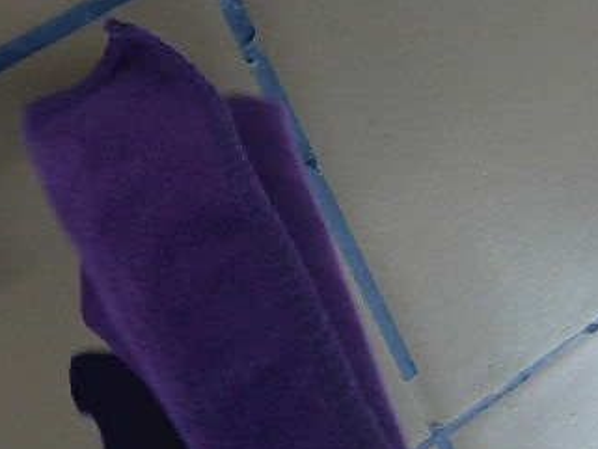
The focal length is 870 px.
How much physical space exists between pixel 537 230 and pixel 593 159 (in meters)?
0.056

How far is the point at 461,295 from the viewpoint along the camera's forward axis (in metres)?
0.546

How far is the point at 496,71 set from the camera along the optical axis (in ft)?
1.511

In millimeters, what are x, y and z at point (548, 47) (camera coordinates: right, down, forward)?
(138, -97, 466)

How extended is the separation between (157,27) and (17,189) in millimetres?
93

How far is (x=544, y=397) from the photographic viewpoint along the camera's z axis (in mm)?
651

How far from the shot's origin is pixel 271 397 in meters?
0.235

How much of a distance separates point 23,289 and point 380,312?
21.1 centimetres

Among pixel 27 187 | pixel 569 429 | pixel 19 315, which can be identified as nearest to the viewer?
pixel 27 187

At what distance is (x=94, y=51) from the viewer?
359 mm

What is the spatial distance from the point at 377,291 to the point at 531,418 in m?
0.221

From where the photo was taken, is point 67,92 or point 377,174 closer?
point 67,92

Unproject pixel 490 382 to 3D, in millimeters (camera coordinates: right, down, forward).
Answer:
(134, 110, 610)

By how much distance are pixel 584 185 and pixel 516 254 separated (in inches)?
2.40

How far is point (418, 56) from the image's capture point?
43.2cm

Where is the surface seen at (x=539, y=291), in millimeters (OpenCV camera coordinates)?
(161, 45, 581)

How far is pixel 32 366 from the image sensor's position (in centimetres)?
43.3

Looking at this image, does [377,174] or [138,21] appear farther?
[377,174]

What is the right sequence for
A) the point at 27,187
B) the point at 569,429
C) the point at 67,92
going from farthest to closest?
the point at 569,429
the point at 27,187
the point at 67,92

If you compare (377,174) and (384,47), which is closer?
(384,47)

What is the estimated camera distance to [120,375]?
38.9cm

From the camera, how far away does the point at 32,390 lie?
0.442m

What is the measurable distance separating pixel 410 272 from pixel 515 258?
79mm
